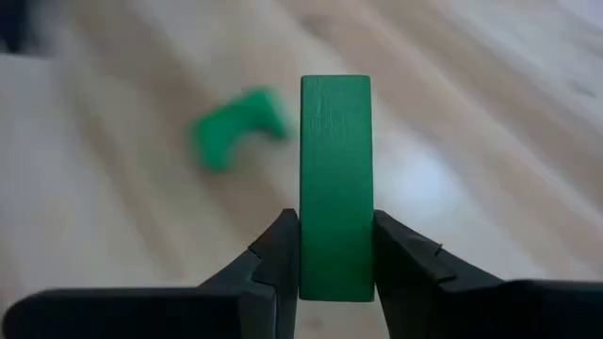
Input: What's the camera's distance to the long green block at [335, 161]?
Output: About 9.8 centimeters.
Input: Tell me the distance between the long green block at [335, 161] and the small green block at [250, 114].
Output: About 11.2 centimeters.
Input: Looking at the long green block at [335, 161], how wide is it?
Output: About 2.3 centimeters.
